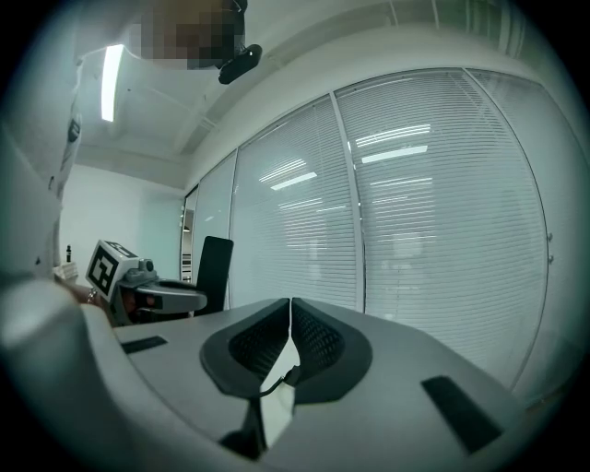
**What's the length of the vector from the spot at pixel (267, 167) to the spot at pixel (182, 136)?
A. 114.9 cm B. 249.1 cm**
B. 249.1 cm

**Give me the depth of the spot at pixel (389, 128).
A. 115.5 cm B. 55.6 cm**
B. 55.6 cm

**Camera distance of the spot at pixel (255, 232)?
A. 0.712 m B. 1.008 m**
B. 1.008 m

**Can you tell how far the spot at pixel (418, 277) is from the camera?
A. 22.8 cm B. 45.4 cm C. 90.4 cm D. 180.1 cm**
B. 45.4 cm

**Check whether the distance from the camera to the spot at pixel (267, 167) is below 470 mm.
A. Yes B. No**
B. No

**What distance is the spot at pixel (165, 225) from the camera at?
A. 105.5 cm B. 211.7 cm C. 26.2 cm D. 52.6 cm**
B. 211.7 cm

